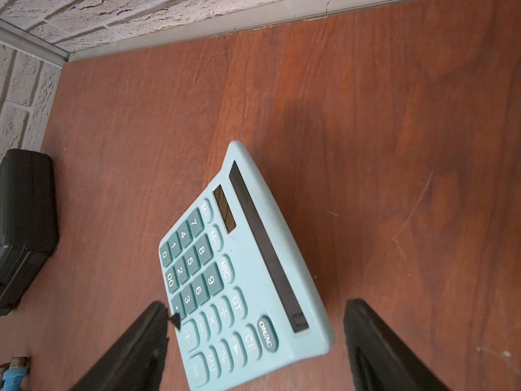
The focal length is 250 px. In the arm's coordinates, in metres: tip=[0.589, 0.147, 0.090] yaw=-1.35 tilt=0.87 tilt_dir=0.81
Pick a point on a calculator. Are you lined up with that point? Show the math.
Calculator: at (244, 298)
Spot straight below the gripper: (330, 283)
Offset right in the picture ~ -0.029 m
Offset up in the picture ~ -0.003 m
Picture right, in the arm's axes = (cos(yaw), sin(yaw)) = (cos(-1.35), sin(-1.35)) = (0.219, -0.976)
Picture up, in the arm's axes = (-sin(yaw), cos(yaw)) = (0.976, 0.219)
Move = offset right * picture right + offset up * picture up = -0.029 * (0.219, -0.976) + (-0.003) * (0.976, 0.219) = (-0.009, 0.028) m
Goal = tip + move = (0.589, 0.147) + (-0.009, 0.028) = (0.580, 0.175) m
Distance to move = sqrt((-0.009)**2 + 0.028**2) = 0.029 m
Lined up (within 0.02 m)? 0.029 >= 0.02, so no
